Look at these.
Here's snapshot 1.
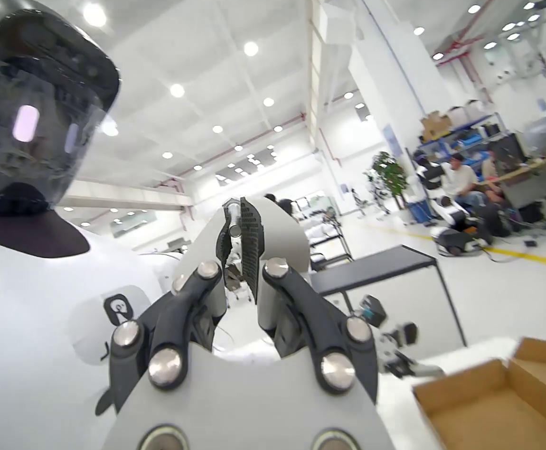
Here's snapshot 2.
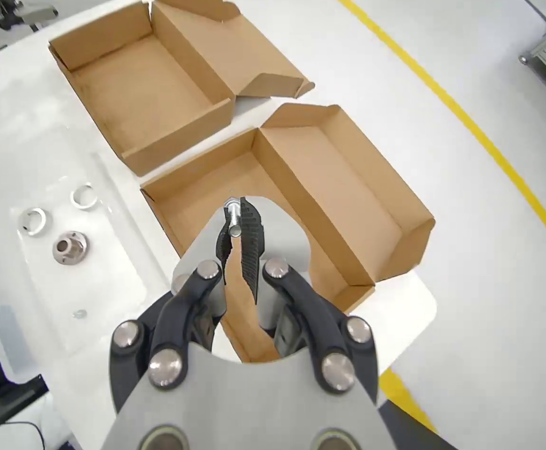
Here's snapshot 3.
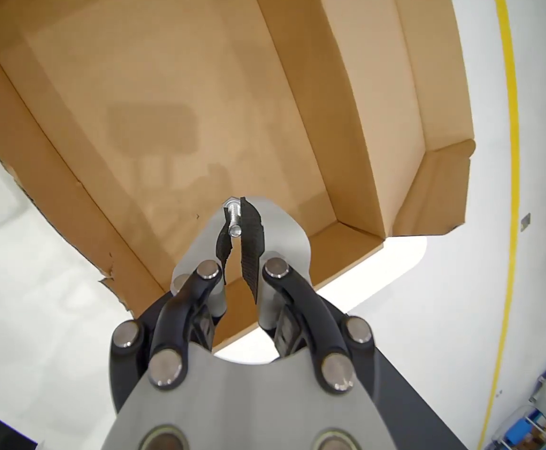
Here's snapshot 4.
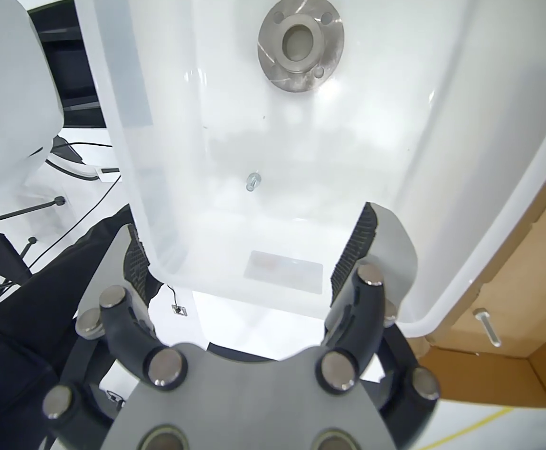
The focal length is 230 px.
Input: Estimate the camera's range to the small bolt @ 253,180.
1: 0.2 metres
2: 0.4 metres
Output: 1
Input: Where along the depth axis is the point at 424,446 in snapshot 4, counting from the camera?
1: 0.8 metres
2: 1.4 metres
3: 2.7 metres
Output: 3
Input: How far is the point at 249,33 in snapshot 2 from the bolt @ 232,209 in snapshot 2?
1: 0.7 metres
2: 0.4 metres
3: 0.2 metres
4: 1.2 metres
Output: 1
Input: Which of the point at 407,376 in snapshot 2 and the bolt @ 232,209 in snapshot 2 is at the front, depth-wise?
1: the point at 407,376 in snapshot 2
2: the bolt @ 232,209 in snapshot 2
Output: 2
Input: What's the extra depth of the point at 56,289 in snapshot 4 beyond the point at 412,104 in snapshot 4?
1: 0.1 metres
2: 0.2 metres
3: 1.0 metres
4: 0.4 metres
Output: 4
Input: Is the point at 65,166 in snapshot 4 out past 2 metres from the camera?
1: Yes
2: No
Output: 2
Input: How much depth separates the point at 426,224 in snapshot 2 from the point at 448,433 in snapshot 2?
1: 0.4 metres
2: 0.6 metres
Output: 2
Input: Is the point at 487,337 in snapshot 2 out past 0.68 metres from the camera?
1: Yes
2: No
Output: 1
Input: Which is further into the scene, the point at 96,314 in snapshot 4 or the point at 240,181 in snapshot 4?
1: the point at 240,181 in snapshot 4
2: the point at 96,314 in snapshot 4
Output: 1
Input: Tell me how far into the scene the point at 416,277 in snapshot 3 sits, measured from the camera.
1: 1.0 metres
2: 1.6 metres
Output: 2
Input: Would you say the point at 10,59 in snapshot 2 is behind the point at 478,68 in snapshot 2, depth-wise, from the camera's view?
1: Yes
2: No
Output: 2
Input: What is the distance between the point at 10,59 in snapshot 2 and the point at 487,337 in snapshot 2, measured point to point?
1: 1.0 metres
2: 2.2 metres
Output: 2
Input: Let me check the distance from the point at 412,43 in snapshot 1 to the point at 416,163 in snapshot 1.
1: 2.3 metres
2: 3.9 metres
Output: 1
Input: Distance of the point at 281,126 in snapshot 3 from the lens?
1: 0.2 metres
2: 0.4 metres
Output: 1
